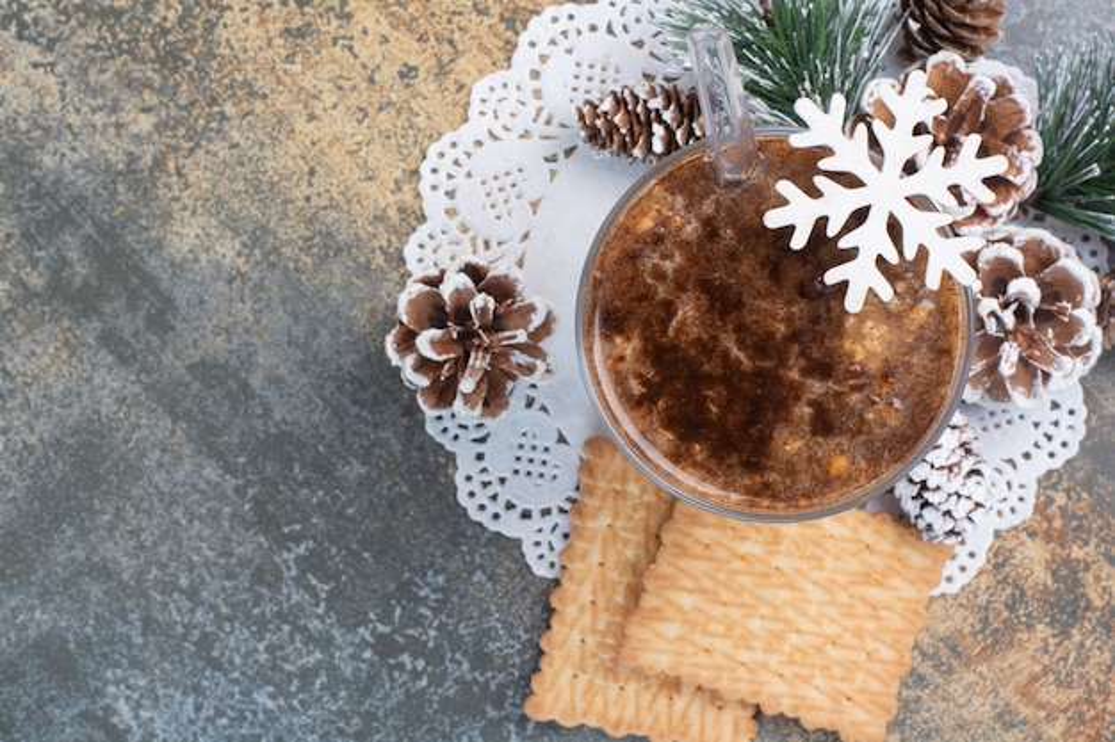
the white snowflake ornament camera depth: 0.377 meters.
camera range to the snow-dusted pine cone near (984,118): 0.420 meters.
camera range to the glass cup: 0.397 meters.
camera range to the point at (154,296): 0.461 meters.
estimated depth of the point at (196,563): 0.464 meters.
